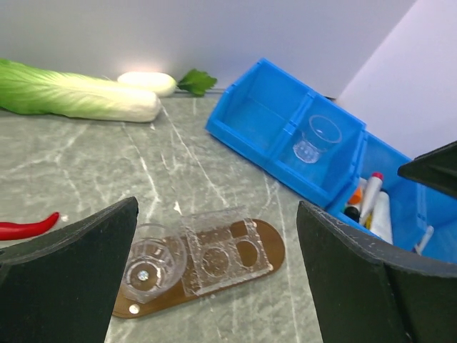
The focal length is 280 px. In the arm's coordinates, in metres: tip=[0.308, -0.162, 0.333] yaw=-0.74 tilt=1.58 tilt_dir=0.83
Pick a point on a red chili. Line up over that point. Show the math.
Red chili: at (11, 231)
Spot straight below the gripper: (145, 326)
Gap right in the picture ≈ -0.161 m
Gap up in the picture ≈ 0.052 m
Picture right, in the arm's axes = (cos(yaw), sin(yaw)) = (cos(-0.74), sin(-0.74)) = (0.738, -0.674)
Picture up, in the arm's axes = (-sin(yaw), cos(yaw)) = (0.674, 0.738)
Move = gap right × picture right + gap up × picture up = -0.161 × (0.738, -0.674) + 0.052 × (0.674, 0.738) = (-0.084, 0.147) m
New position = tip + move = (0.308, -0.162) + (-0.084, 0.147) = (0.224, -0.015) m
Length of the move = √((-0.084)² + 0.147²) = 0.169 m
Lined up to begin with (within 0.02 m)? 0.169 ≥ 0.02, so no
